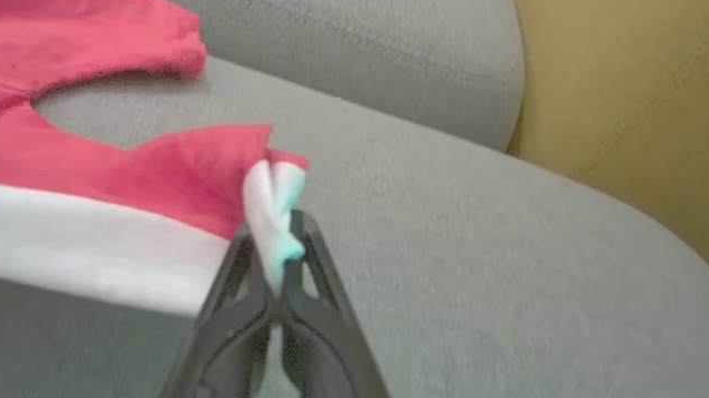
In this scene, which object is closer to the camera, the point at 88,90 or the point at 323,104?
the point at 88,90

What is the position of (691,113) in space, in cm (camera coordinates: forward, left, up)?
(44.0, -24.7, 6.4)

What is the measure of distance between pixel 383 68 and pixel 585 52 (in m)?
0.180

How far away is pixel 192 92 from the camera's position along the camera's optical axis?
27.4cm

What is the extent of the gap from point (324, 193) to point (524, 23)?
449 millimetres

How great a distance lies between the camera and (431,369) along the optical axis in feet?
0.721

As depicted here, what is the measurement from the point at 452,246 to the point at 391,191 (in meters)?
0.040

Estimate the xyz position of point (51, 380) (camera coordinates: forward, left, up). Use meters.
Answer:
(0.156, 0.092, -0.056)

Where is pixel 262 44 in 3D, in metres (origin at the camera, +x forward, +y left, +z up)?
(0.441, 0.076, 0.127)

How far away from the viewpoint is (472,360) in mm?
232

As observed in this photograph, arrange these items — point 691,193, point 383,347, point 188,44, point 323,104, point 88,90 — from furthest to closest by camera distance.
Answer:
point 691,193 > point 323,104 > point 188,44 > point 88,90 > point 383,347

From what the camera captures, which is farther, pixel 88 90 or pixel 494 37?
pixel 494 37

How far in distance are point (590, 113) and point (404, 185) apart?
270 mm

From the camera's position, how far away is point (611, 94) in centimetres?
47.5

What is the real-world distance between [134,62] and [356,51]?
0.237m

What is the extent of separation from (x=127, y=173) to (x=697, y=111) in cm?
42.1

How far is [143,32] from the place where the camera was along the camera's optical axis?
0.271 metres

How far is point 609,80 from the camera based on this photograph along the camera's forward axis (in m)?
0.477

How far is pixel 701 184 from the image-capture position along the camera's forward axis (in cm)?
47.7

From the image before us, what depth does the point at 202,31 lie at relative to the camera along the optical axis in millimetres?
432

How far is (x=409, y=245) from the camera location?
0.261 metres

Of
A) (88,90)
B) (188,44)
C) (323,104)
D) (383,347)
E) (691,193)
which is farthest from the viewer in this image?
(691,193)

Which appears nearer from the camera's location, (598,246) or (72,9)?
(72,9)
